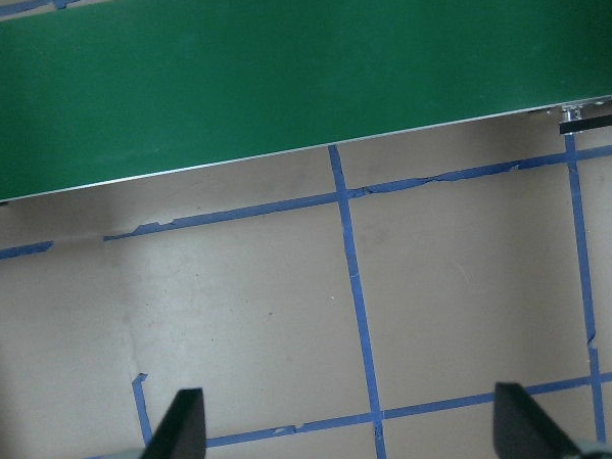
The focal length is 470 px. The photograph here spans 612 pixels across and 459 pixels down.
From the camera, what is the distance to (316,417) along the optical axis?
1.685ft

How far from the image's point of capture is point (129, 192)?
0.49m

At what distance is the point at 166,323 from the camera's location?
502 mm

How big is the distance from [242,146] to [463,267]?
261 mm

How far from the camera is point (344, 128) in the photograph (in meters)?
0.41

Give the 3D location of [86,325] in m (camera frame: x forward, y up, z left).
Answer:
(0.503, -0.101, 0.232)

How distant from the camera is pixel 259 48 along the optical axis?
15.84 inches

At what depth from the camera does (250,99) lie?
1.333 feet

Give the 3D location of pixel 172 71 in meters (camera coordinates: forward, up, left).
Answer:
(0.405, 0.136, 0.115)

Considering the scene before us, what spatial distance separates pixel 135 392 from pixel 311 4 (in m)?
0.43

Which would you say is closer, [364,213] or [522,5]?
[522,5]

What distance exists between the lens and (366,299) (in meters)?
0.50

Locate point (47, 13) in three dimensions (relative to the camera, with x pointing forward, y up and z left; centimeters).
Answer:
(39.9, 18.3, 21.9)

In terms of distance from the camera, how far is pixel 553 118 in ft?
1.56

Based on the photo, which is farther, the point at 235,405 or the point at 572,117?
the point at 235,405

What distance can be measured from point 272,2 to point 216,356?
1.152ft

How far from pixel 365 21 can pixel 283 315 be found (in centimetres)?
29.5

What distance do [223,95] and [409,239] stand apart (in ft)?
0.77

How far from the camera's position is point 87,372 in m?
0.51

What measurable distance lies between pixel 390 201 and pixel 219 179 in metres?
0.18

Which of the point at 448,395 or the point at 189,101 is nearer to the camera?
the point at 189,101
